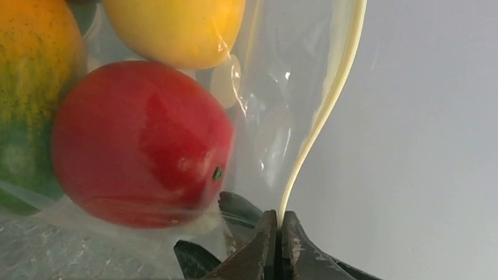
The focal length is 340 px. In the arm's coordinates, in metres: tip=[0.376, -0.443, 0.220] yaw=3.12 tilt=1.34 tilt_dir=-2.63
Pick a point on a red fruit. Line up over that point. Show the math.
Red fruit: at (142, 138)
Where the gripper would land: (103, 196)
Error right in the picture ~ 0.011 m
Error up in the picture ~ 0.028 m
Picture right, in the arm's axes = (cos(yaw), sin(yaw)) = (cos(3.12), sin(3.12)) = (-1.000, 0.022)
Picture up, in the arm's axes = (-sin(yaw), cos(yaw)) = (-0.022, -1.000)
Move = error right * picture right + error up * picture up = 0.011 * (-1.000, 0.022) + 0.028 * (-0.022, -1.000) = (-0.012, -0.028) m
New position = tip + move = (0.376, -0.443) + (-0.012, -0.028) = (0.364, -0.471) m
Distance to move = sqrt((-0.012)**2 + (-0.028)**2) = 0.030 m
Lined up before moving (within 0.02 m)? 0.030 >= 0.02, so no
